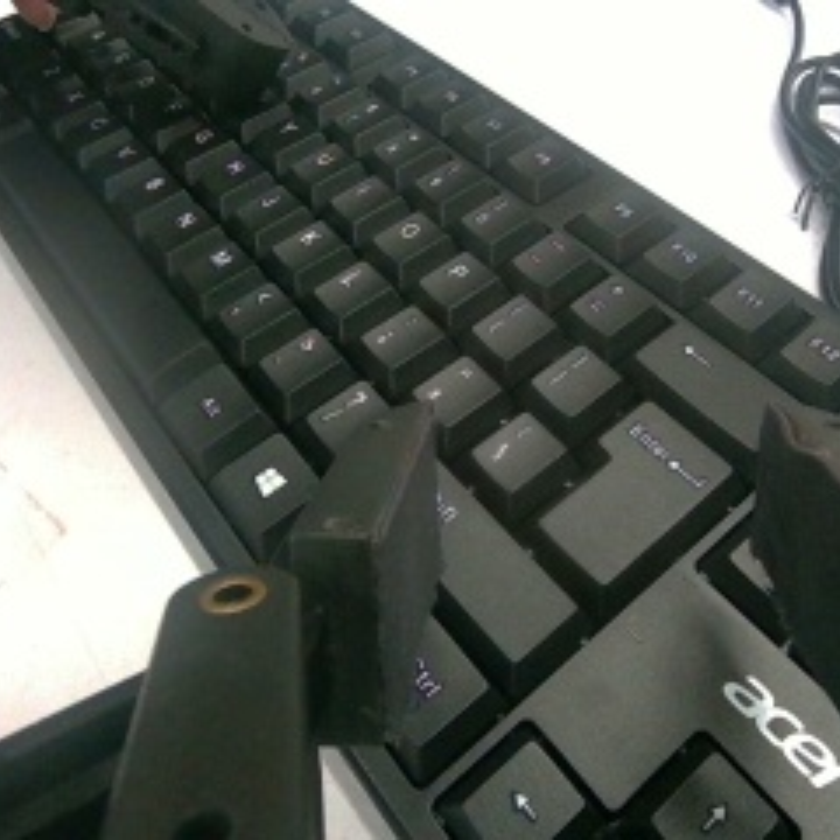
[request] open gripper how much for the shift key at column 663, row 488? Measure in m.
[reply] about 0.019m
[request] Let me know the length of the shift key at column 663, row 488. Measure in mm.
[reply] about 35mm
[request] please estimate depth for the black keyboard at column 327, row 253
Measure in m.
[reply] about 0.174m
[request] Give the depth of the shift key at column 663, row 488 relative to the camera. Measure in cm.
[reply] about 13.5cm
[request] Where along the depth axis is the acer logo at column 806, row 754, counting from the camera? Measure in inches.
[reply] about 4.4in
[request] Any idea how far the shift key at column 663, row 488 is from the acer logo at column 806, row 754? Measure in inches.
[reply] about 1.9in
